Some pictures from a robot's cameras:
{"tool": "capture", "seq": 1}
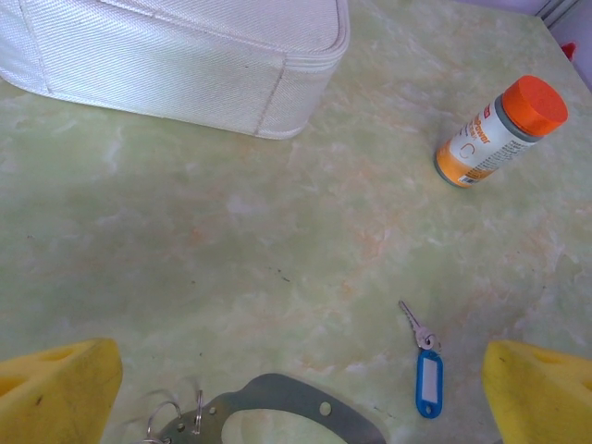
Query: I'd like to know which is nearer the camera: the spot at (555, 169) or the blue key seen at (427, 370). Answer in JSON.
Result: {"answer": "blue key seen at (427, 370)"}
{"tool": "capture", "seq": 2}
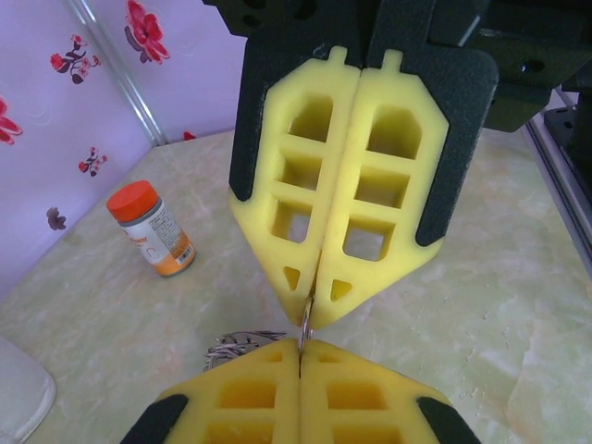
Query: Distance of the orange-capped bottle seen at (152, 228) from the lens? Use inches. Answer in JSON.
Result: {"answer_in": 16}
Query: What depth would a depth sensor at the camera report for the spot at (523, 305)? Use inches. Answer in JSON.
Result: {"answer_in": 11}
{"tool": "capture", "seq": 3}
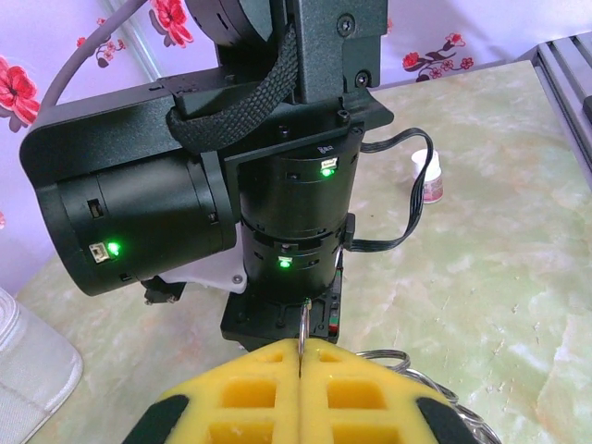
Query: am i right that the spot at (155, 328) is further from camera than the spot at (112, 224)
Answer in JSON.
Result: {"answer": true}
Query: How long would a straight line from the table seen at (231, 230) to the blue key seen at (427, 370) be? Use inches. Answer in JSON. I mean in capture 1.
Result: {"answer_in": 7}
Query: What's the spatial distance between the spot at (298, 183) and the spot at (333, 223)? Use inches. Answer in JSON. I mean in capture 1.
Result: {"answer_in": 2}
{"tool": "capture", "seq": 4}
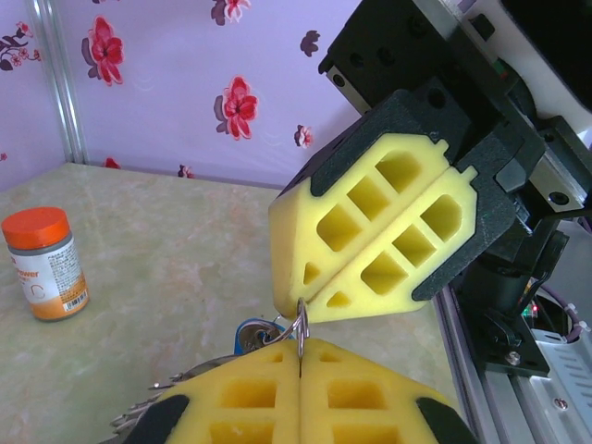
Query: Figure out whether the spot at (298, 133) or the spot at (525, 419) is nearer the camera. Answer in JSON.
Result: {"answer": "spot at (525, 419)"}
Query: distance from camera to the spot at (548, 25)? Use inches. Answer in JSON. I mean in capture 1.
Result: {"answer_in": 26}
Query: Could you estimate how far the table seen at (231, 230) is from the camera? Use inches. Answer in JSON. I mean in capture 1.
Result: {"answer_in": 11}
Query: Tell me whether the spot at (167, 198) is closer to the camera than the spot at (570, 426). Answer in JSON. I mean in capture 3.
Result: {"answer": true}
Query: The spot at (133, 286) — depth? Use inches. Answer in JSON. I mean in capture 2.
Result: {"answer_in": 18}
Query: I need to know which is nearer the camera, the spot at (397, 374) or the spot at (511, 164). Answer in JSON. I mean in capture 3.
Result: {"answer": "spot at (397, 374)"}
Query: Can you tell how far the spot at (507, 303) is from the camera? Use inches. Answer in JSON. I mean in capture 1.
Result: {"answer_in": 13}
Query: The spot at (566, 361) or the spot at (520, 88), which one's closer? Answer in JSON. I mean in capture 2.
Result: {"answer": "spot at (520, 88)"}
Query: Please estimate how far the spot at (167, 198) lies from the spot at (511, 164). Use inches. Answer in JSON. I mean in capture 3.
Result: {"answer_in": 15}
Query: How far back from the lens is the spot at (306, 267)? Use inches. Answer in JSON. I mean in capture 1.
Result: {"answer_in": 11}
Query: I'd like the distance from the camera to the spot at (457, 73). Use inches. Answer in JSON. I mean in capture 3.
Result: {"answer_in": 25}
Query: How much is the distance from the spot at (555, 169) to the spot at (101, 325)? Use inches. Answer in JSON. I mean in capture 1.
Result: {"answer_in": 21}
